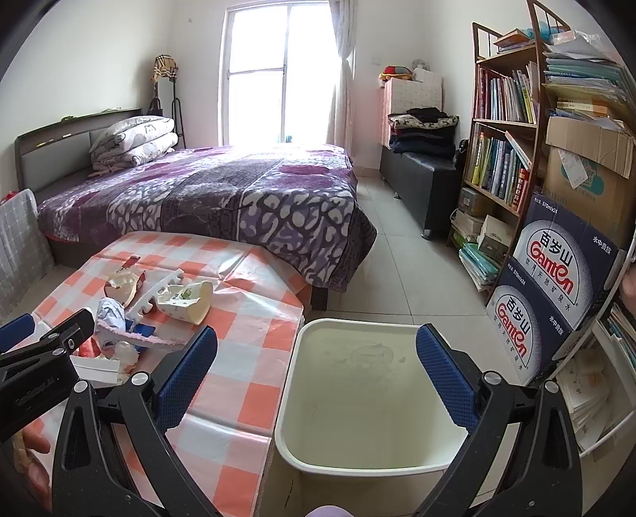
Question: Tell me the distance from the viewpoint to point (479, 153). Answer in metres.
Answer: 0.843

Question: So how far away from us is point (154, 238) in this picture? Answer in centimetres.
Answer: 55.8

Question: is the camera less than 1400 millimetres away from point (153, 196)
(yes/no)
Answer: Yes

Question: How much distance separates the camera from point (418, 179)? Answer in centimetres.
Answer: 123.0

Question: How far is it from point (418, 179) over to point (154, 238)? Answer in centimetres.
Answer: 126.7

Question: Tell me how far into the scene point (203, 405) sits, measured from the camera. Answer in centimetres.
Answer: 22.4

